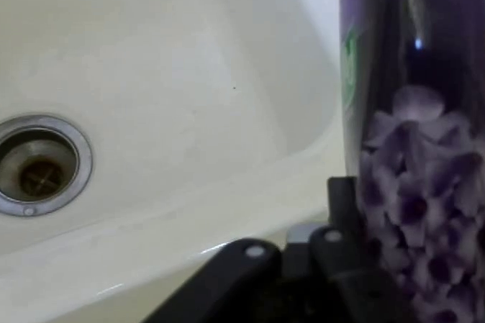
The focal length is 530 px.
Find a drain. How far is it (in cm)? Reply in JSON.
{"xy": [33, 154], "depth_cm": 56.1}
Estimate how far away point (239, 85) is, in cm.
62.2
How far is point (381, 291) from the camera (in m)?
0.098
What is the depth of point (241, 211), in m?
0.415
